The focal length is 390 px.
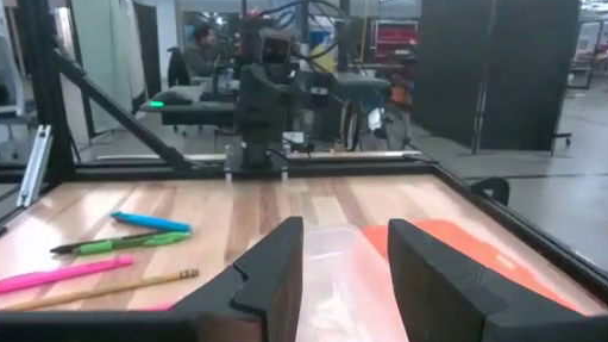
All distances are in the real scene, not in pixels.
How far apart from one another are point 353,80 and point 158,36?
14.066ft

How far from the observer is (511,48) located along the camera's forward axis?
145.79 inches

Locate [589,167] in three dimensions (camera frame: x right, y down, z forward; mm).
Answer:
(2769, -35, 3672)

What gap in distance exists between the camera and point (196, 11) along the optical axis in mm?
4612

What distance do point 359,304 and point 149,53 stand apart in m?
5.007

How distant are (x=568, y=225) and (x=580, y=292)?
2597 millimetres

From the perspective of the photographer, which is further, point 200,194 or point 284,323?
point 200,194

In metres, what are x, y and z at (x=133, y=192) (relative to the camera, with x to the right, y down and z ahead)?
(-0.297, 0.037, 0.680)

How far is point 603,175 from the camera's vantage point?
3.462m

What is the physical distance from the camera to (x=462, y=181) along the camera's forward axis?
0.712 metres

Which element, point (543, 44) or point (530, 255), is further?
point (543, 44)

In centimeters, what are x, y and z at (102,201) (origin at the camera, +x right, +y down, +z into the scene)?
(-33.0, 5.1, 63.8)

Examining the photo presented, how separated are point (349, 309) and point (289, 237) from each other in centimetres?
32.0

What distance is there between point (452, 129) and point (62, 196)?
4.249m

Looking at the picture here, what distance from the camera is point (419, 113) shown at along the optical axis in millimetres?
4896

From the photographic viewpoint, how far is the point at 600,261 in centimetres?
212.3

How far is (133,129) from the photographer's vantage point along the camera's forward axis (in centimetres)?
71.9

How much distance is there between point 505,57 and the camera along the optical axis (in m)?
3.740

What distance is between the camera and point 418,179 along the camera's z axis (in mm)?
773

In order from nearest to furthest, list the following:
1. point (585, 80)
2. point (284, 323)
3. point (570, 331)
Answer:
point (570, 331) < point (284, 323) < point (585, 80)

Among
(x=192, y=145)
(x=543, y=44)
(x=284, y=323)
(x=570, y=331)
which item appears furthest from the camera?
(x=543, y=44)

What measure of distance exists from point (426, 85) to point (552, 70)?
4.410ft
